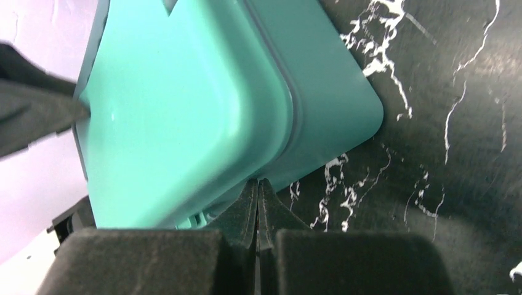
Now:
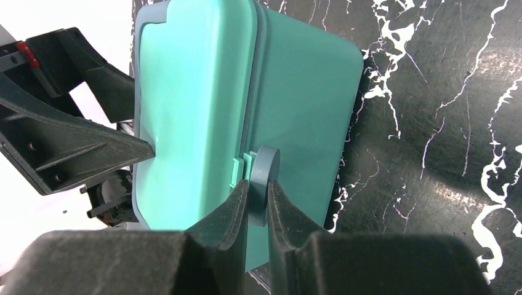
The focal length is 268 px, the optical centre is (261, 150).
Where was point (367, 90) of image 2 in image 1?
[364, 67]
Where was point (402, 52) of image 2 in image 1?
[399, 14]
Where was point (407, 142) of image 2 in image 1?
[422, 119]
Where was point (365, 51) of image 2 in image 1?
[356, 23]
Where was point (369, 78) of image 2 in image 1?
[364, 53]
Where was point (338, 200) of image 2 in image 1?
[346, 204]
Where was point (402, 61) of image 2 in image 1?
[402, 24]
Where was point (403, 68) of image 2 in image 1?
[403, 32]
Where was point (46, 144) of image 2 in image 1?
out of view
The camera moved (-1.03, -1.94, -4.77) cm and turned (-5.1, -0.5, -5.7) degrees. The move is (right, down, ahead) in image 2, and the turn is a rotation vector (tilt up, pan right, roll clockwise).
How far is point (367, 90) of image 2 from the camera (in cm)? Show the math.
Same point in image 1: (364, 67)
Lens distortion: small
With the camera's turn undone = (364, 67) rotated by (5.1, 0.5, 5.7) degrees = (379, 51)
Disparity in y = 51 - 90 = -39 px
Pixels from centre = 51 - 150 = -99 px
Depth = (focal length × move down - pixels from centre × move ahead) / disparity = (268 × (-1.94) - (-99) × (-4.77)) / (-39) = (-519.92 - 472.23) / (-39) = -992.15 / (-39) = 25.4 cm
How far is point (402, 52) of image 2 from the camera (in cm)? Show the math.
Same point in image 1: (399, 14)
Lens distortion: small
With the camera's turn undone = (399, 14) rotated by (5.1, 0.5, 5.7) degrees = (424, -3)
Disparity in y = -3 - 52 = -55 px
Pixels from centre = -3 - 150 = -153 px
Depth = (focal length × move down - pixels from centre × move ahead) / disparity = (268 × (-1.94) - (-153) × (-4.77)) / (-55) = (-519.92 - 729.81) / (-55) = -1249.73 / (-55) = 22.7 cm
